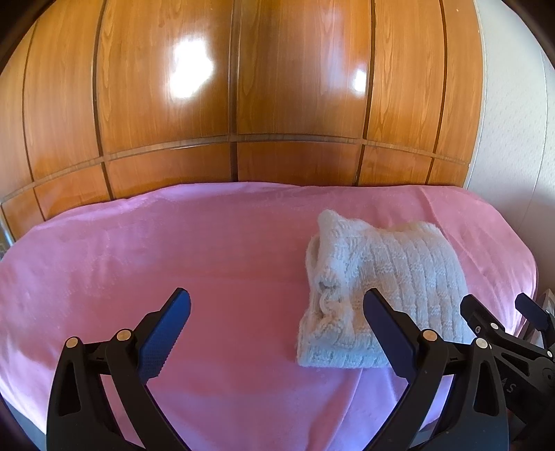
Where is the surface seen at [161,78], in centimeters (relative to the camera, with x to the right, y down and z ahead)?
(-29.0, -37.6, 36.7)

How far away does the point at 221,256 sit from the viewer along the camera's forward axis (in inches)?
12.62

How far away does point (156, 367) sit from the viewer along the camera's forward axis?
6.2 centimetres

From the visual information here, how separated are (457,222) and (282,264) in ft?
1.48

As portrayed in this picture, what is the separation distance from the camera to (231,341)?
0.20 metres

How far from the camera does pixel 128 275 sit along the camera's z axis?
0.885 ft

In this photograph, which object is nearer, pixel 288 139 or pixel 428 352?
pixel 428 352

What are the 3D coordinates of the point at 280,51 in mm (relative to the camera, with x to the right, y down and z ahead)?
(6, -419, 370)

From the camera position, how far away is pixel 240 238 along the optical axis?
1.181 feet

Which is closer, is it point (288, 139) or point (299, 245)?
point (299, 245)

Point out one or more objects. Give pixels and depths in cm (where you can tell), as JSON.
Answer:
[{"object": "pink blanket", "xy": [173, 249], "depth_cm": 32.8}, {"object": "small white knitted sweater", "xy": [381, 288]}, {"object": "glossy wooden panelled wardrobe", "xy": [242, 87], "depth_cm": 41.5}]

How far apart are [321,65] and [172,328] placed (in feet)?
1.86

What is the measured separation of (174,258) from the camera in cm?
31.2

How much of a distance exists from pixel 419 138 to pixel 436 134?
8.3cm

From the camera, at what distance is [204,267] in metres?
0.30

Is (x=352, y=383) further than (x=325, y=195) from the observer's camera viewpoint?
No

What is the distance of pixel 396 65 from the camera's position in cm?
39.7

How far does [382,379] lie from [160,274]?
317mm
